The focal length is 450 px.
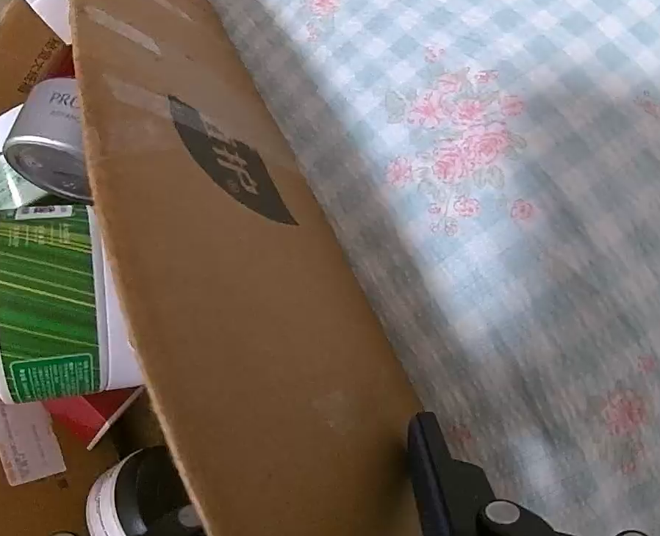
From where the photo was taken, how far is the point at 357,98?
0.745 ft

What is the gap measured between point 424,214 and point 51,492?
0.739 feet

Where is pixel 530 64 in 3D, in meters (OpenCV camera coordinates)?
(0.093, -0.098, 0.187)

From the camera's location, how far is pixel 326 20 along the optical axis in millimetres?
240

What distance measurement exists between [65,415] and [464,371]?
200 millimetres

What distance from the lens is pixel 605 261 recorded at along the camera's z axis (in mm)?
168

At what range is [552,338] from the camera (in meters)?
0.176

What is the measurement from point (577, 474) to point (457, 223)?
12.6cm

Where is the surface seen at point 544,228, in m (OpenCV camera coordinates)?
(0.091, -0.018, 0.181)

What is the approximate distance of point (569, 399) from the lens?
0.558ft

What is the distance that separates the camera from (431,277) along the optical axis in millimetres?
203

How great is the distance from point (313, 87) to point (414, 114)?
63mm

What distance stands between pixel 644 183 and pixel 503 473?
14.4cm

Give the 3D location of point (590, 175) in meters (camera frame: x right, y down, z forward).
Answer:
(0.112, -0.042, 0.173)

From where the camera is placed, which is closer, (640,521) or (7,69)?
(640,521)

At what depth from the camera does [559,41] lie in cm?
18.1

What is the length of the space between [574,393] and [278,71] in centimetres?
23.1

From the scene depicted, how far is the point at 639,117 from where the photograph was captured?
0.535ft

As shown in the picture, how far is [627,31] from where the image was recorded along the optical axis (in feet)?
0.542

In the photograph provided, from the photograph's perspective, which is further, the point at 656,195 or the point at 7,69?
the point at 7,69
